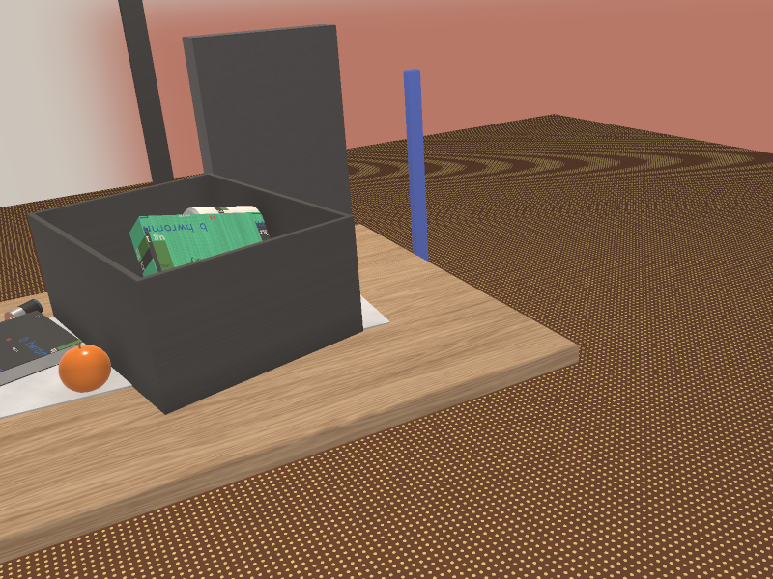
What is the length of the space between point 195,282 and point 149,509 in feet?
0.829

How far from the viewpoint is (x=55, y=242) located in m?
1.010

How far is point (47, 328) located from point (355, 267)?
45.8cm

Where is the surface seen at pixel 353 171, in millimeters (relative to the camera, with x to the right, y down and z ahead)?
(-242, -859, 5337)

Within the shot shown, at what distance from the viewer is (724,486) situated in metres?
1.897

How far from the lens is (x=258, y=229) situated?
3.372 ft

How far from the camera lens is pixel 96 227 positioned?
1.149 meters

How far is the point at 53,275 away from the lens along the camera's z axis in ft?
3.518

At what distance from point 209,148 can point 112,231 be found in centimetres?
277.7

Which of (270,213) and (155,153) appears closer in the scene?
(270,213)

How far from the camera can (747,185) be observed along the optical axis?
4.378m

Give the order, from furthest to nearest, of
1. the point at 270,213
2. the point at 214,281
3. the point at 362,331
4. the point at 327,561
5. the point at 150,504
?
the point at 327,561 > the point at 270,213 > the point at 362,331 > the point at 214,281 > the point at 150,504

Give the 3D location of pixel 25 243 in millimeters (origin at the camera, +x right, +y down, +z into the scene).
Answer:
(-2066, -263, 4212)

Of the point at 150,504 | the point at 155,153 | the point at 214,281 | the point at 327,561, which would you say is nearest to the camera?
the point at 150,504

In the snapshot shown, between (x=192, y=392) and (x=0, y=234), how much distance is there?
13.575 feet

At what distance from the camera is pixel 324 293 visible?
0.974 meters

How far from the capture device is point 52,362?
39.03 inches

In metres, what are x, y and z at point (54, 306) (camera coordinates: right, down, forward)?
(-0.508, 0.026, 1.125)

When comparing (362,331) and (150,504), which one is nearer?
(150,504)

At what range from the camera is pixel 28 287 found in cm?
355.9

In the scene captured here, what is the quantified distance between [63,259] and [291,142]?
311.5 cm

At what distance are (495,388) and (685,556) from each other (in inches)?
41.86

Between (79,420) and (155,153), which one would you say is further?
(155,153)
